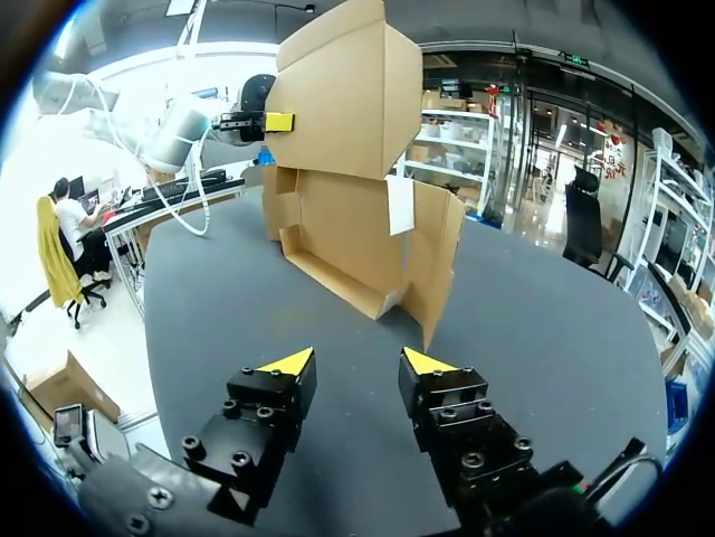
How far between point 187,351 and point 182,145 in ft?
1.346

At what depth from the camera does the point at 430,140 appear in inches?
95.33

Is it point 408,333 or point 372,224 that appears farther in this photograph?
point 372,224

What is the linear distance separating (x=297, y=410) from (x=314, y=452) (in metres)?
0.081

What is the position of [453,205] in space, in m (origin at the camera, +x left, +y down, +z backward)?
(-0.070, -0.048, -0.163)

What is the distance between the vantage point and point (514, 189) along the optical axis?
2085 millimetres

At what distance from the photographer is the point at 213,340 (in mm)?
196

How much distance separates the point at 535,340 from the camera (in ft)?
0.664

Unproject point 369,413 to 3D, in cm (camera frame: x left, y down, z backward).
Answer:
(-0.7, 10.5, -14.9)

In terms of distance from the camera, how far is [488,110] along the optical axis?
1.767 meters

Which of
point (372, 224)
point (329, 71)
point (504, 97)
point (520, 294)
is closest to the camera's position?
point (329, 71)

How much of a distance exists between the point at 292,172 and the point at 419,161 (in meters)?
2.869

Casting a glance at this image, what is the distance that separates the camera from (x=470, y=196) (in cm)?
244.8

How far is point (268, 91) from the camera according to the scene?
257mm

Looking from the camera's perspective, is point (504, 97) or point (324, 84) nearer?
point (324, 84)

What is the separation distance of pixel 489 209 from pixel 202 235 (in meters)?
2.743

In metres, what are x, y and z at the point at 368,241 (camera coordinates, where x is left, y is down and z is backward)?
(-0.009, -0.031, -0.261)

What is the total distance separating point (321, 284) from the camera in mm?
294

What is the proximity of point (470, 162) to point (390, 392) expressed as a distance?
9.300 ft

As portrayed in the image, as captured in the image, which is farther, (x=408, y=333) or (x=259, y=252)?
(x=259, y=252)

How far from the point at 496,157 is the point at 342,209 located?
8.610 feet

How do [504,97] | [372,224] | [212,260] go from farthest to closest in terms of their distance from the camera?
[504,97]
[212,260]
[372,224]

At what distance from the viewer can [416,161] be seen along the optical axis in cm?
276.6
